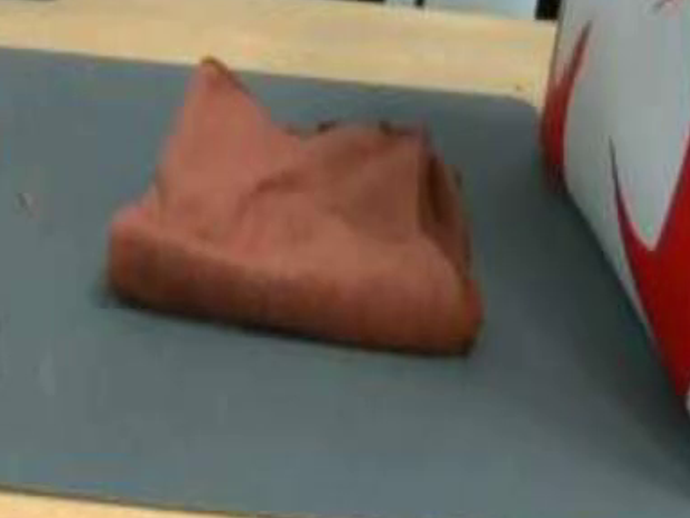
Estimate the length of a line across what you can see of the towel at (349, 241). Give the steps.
Actual size ≈ 14.9 cm
Opposite edges: (154, 176), (480, 285)
Size in pixels = √((480 - 154)² + (285 - 176)²) = 344 px
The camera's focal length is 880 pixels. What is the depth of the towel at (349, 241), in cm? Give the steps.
Distance = focal length × actual size / size in pixels = 880 × 14.9 / 344 = 38.1 cm
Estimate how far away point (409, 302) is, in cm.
34.2
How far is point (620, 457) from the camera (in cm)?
30.1
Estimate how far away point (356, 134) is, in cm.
47.5
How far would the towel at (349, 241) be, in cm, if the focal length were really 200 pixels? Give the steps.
Distance = focal length × actual size / size in pixels = 200 × 14.9 / 344 = 8.7 cm
